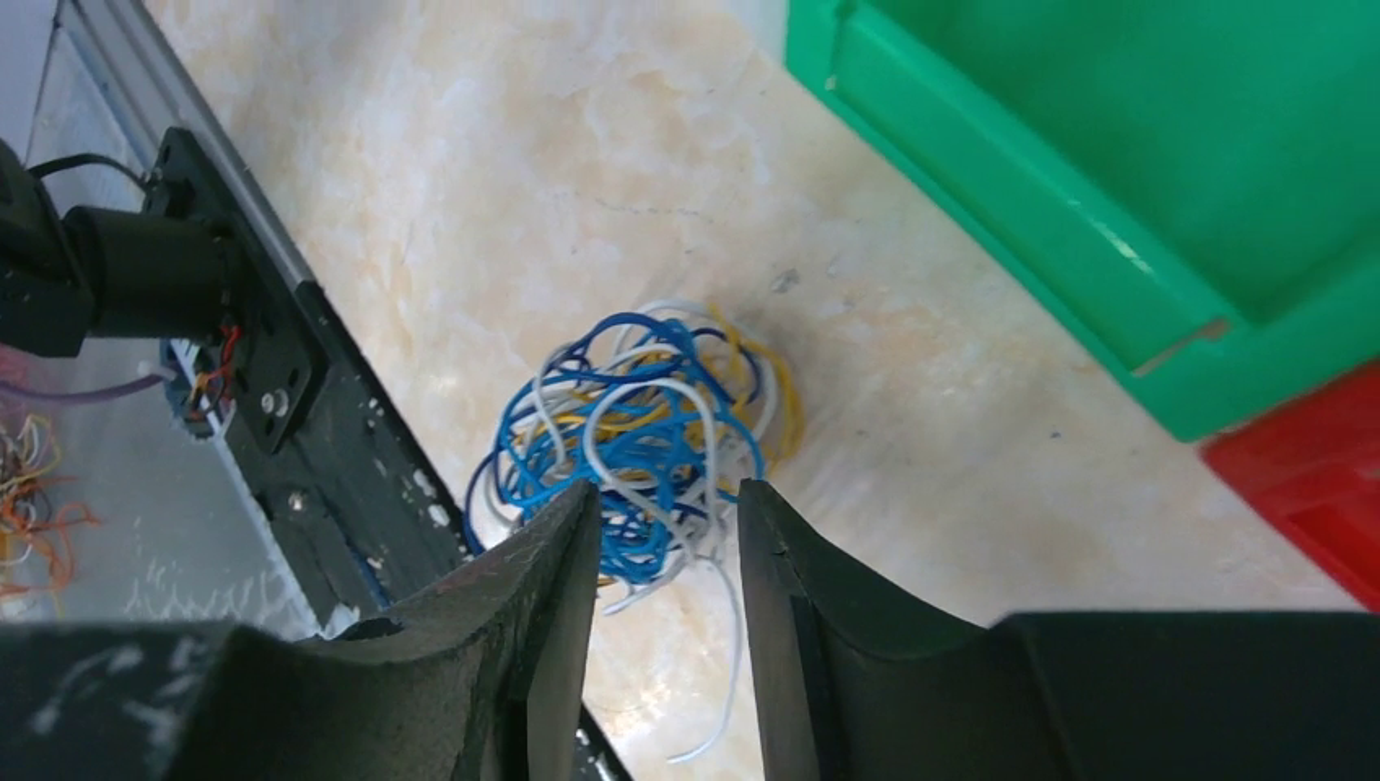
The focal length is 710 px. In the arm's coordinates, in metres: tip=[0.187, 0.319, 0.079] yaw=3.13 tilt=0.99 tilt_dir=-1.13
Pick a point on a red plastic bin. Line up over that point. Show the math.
Red plastic bin: at (1296, 462)
Where the gripper would land: (716, 482)
Gap right in the picture ≈ 0.105 m
Gap up in the picture ≈ 0.011 m
Picture right, in the arm's axes = (cos(yaw), sin(yaw)) = (cos(3.13), sin(3.13)) = (-1.000, 0.012)
Picture up, in the arm's axes = (-sin(yaw), cos(yaw)) = (-0.012, -1.000)
Move = gap right * picture right + gap up * picture up = 0.105 * (-1.000, 0.012) + 0.011 * (-0.012, -1.000) = (-0.105, -0.010) m
New position = tip + move = (0.187, 0.319) + (-0.105, -0.010) = (0.082, 0.309) m
Length of the move = sqrt((-0.105)^2 + (-0.010)^2) = 0.105 m
Lined up before moving (within 0.02 m)? 0.105 >= 0.02, so no
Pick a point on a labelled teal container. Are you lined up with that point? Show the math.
Labelled teal container: at (1138, 137)
Where the gripper would land: (716, 482)
Gap right in the picture ≈ 0.083 m
Gap up in the picture ≈ 0.078 m
Picture right, in the arm's axes = (cos(yaw), sin(yaw)) = (cos(3.13), sin(3.13)) = (-1.000, 0.012)
Picture up, in the arm's axes = (-sin(yaw), cos(yaw)) = (-0.012, -1.000)
Move = gap right * picture right + gap up * picture up = 0.083 * (-1.000, 0.012) + 0.078 * (-0.012, -1.000) = (-0.084, -0.077) m
New position = tip + move = (0.187, 0.319) + (-0.084, -0.077) = (0.103, 0.242) m
Length of the move = sqrt((-0.084)^2 + (-0.077)^2) = 0.114 m
Lined up (within 0.02 m)? 0.114 >= 0.02, so no
